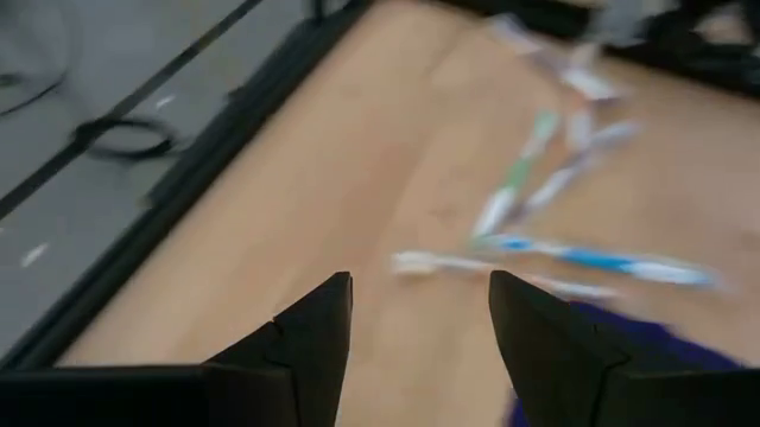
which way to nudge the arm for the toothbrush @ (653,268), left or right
Right.
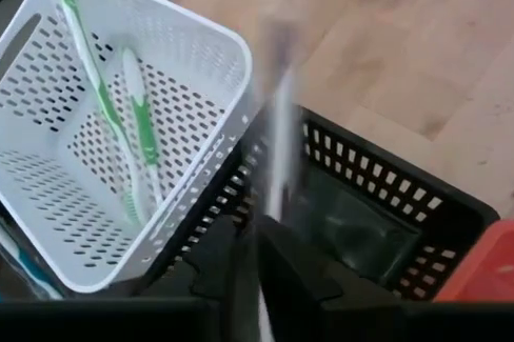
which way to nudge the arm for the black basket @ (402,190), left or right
Right.
